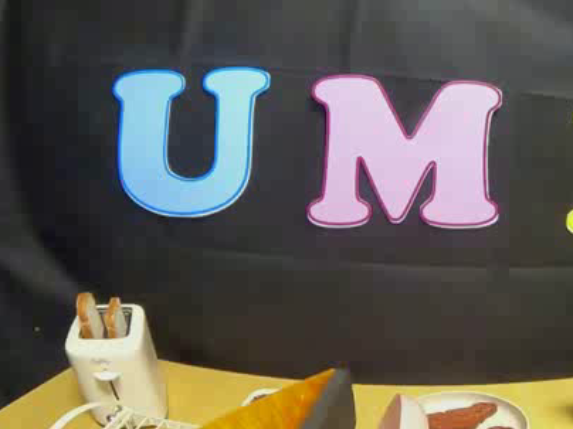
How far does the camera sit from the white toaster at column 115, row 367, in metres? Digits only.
0.616
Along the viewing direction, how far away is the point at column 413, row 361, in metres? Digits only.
0.842
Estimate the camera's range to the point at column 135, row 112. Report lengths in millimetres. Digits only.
887
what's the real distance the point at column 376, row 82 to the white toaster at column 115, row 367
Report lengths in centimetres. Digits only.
69.5
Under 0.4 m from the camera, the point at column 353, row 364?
Nope.
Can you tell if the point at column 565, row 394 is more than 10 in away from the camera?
Yep.
